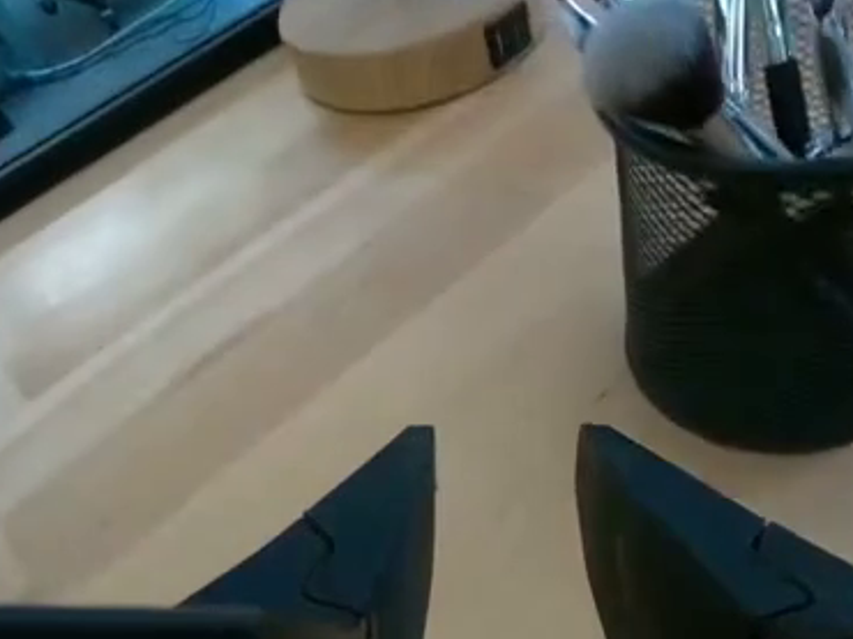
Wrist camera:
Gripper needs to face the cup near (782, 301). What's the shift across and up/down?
right: 0.075 m, up: 0.003 m
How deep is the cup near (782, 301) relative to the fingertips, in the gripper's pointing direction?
0.068 m
